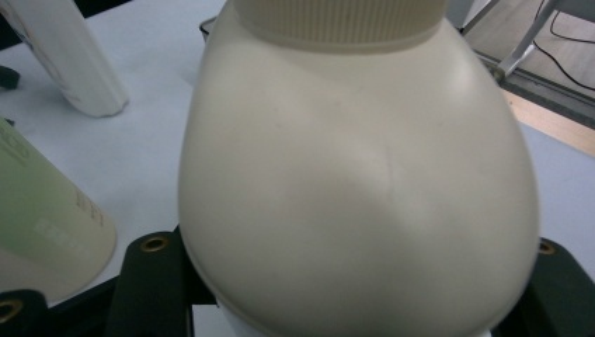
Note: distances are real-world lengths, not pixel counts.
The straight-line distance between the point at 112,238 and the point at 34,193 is 9.0 cm.
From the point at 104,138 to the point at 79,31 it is 10.4 cm.
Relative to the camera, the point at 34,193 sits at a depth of 17.3 cm.
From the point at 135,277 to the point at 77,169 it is 29.5 cm.
